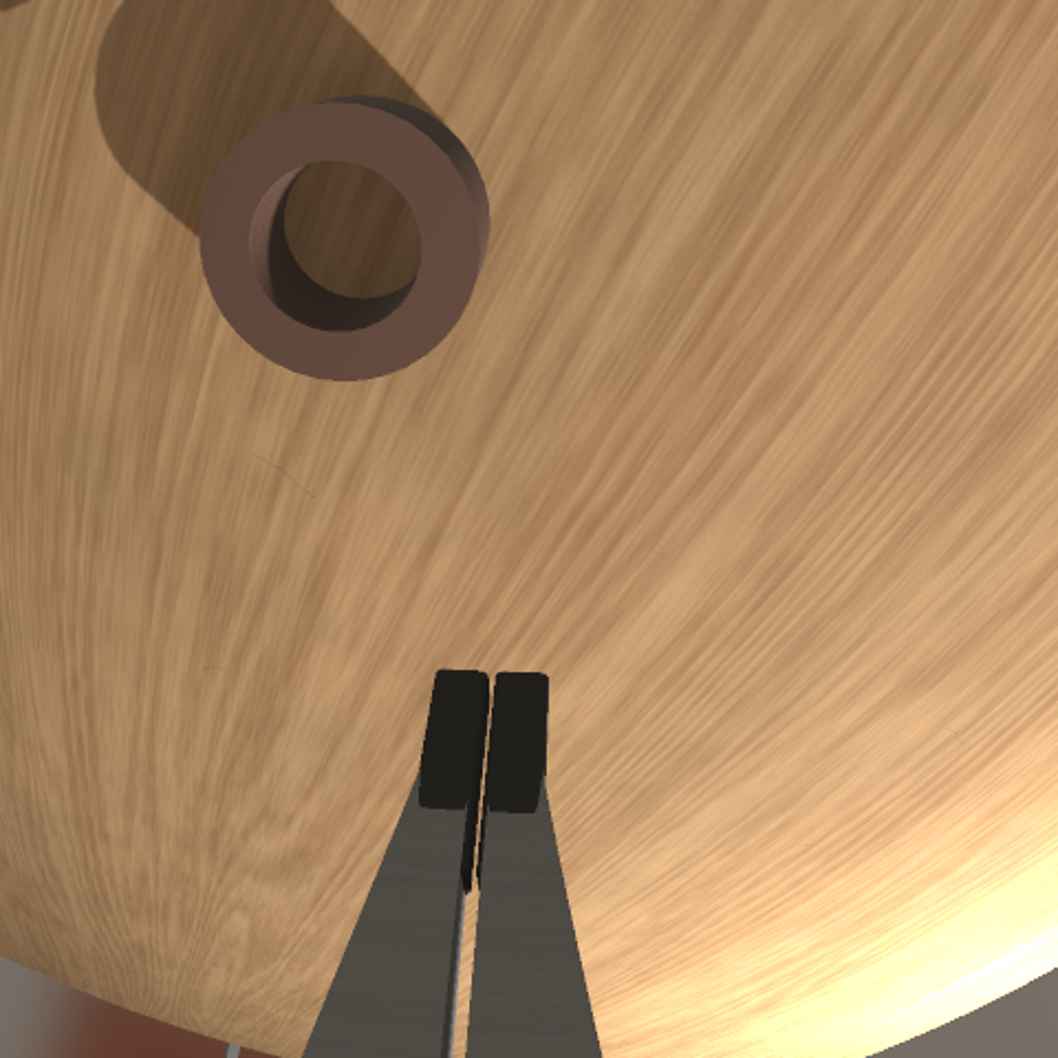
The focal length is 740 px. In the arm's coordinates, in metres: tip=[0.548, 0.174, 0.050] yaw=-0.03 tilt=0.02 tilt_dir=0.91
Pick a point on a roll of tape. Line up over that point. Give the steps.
Roll of tape: at (298, 303)
Spot straight below the gripper: (515, 465)
Error right in the picture ≈ -0.041 m
Error up in the picture ≈ 0.044 m
Picture right, in the arm's axes = (cos(yaw), sin(yaw)) = (cos(-0.03), sin(-0.03)) = (1.000, -0.030)
Picture up, in the arm's axes = (-sin(yaw), cos(yaw)) = (0.030, 1.000)
Move = error right × picture right + error up × picture up = -0.041 × (1.000, -0.030) + 0.044 × (0.030, 1.000) = (-0.040, 0.045) m
Target = tip + move = (0.548, 0.174) + (-0.040, 0.045) = (0.508, 0.219) m
Distance to move = √((-0.040)² + 0.045²) = 0.060 m
Lined up to begin with (within 0.02 m)? 0.060 ≥ 0.02, so no
